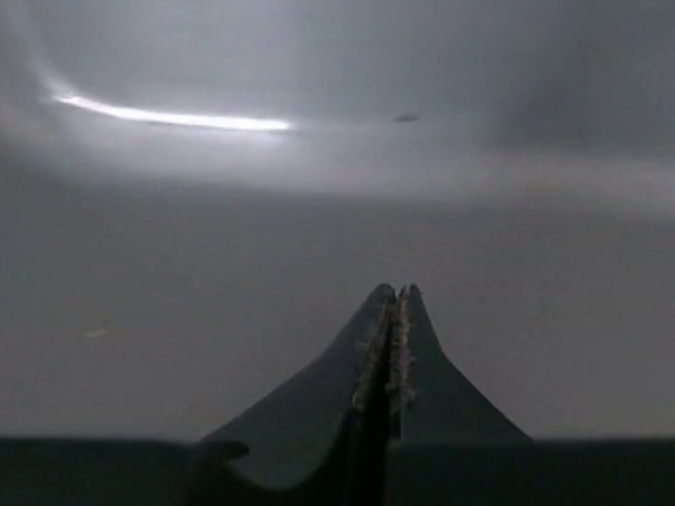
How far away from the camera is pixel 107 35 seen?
0.180 m

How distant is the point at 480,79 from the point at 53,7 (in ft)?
0.315

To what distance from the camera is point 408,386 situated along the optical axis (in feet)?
0.312

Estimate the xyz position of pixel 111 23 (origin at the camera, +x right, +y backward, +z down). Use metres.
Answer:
(-0.049, -0.178, -0.051)

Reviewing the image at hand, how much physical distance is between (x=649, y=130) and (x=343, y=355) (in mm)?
119

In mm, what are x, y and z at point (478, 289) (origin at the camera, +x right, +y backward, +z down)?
(39, -218, 10)

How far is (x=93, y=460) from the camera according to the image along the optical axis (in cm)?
3.5

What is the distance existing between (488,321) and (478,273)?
0.54 inches

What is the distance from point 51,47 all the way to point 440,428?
0.466 feet

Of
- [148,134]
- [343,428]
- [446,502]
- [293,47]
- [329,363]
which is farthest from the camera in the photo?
[148,134]

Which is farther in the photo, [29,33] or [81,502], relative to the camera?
[29,33]

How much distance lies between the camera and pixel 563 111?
0.186 meters

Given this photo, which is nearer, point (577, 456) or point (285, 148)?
point (577, 456)

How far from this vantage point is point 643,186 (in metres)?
0.201

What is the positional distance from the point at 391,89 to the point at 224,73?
3.9 centimetres

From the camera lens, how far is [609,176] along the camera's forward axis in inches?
7.83

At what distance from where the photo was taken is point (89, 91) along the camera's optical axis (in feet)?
0.630

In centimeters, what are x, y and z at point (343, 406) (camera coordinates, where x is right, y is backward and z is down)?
(0.1, -9.0, 1.7)

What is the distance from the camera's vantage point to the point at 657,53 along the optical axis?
172 millimetres

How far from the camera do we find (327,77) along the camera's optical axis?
0.184 m

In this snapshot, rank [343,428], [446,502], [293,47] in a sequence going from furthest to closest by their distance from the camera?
[293,47], [343,428], [446,502]

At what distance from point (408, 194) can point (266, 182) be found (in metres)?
0.037

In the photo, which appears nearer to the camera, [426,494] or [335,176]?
[426,494]
